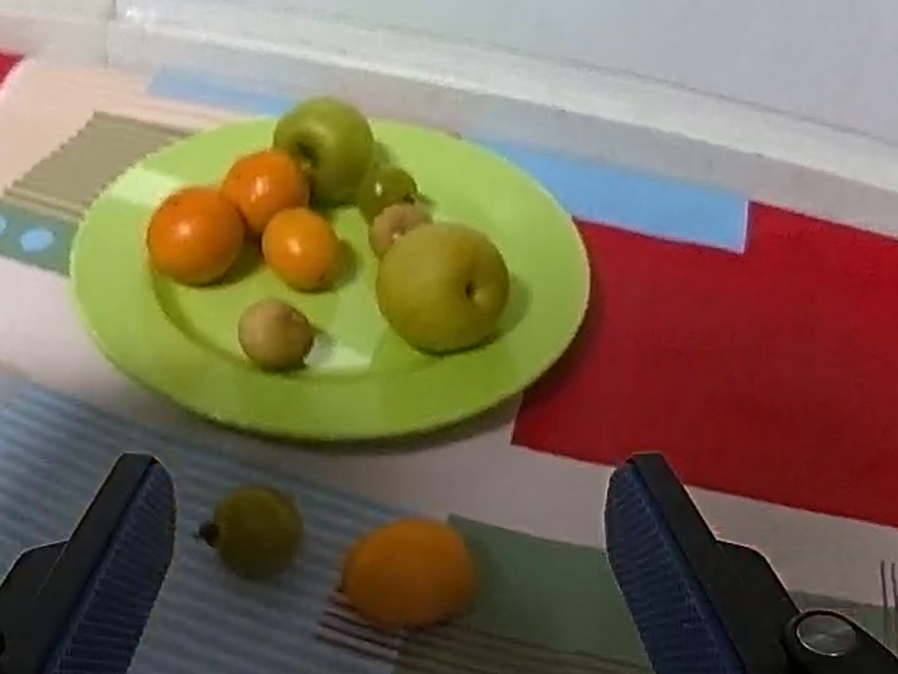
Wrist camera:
Question: If the green plate near (513, 339) stays put, which way does the small green fruit near (257, 532) go to reach it, right or left?
A. right B. left
Answer: A.

Question: Relative to the small green fruit near (257, 532), where is the green apple near (325, 143) along the camera's left/right, up/down and forward/back axes?
A. right 0.9 centimetres, down 12.9 centimetres, forward 14.7 centimetres B. right 0.9 centimetres, up 12.9 centimetres, forward 14.7 centimetres
Answer: B.

Question: The pear is the target. Which way does the small green fruit near (257, 532) have to move in the image to reach it, right or left?
A. left B. right
Answer: B.

Question: To get the pear to the green apple, which way does it have to go in the frame: down or up?
A. down B. up
Answer: B.

Question: Image-space vertical direction needed to move the small green fruit near (257, 532) onto the green plate near (513, 339): up or down?
A. down B. up
Answer: B.

